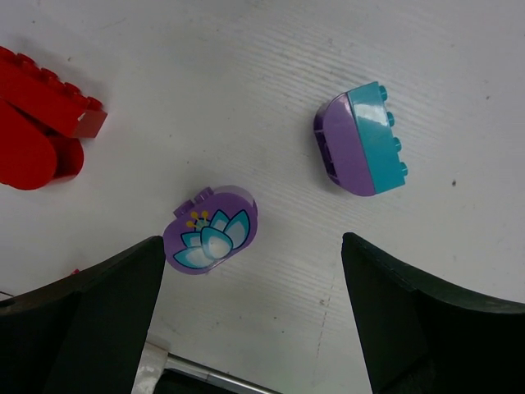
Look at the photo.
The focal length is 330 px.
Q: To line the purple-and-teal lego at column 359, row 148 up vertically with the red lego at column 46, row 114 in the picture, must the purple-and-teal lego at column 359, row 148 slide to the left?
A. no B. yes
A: B
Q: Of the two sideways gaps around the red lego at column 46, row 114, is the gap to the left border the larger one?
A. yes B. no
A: B
